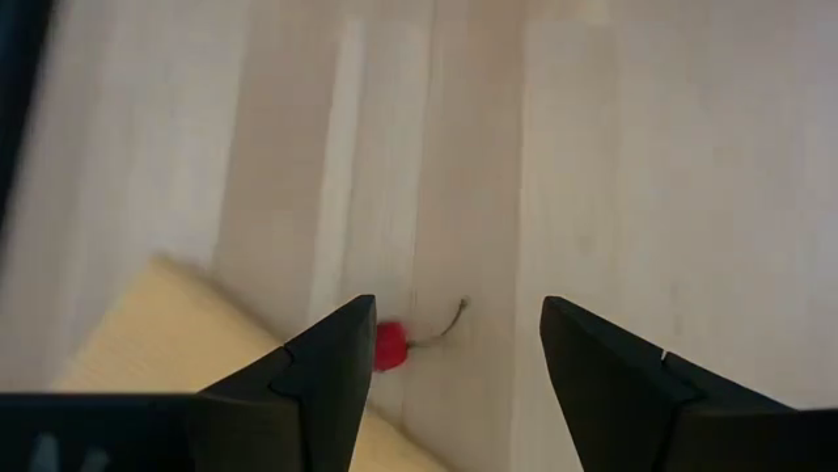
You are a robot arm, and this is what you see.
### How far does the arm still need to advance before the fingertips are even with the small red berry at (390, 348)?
approx. 61 mm

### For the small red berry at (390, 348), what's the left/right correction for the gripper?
24 mm left

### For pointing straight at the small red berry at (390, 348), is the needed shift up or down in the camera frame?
down

